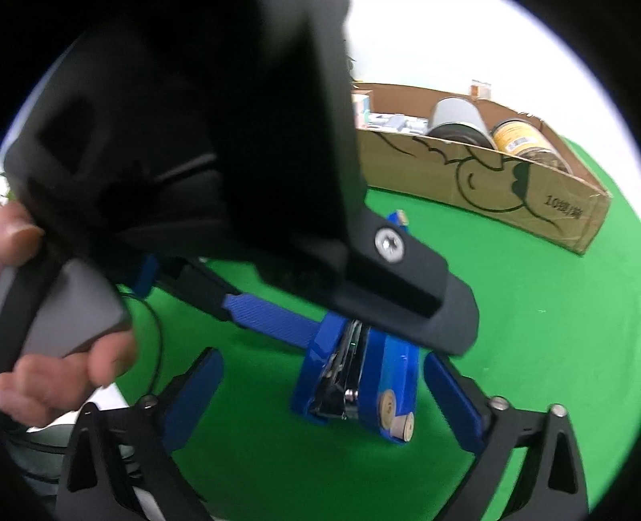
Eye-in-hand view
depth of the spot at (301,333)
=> Depth: 13.2 centimeters.
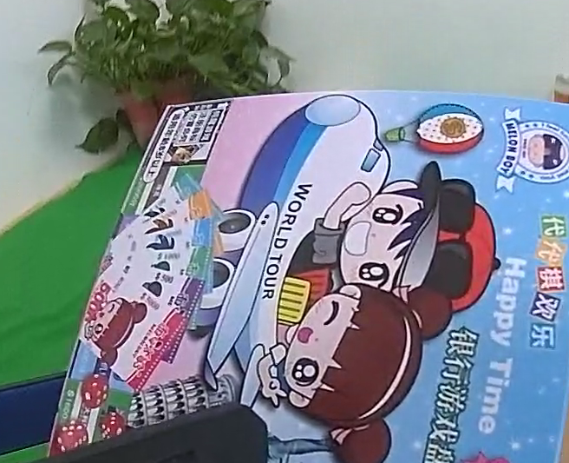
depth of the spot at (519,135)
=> Depth: 11.3 centimeters.
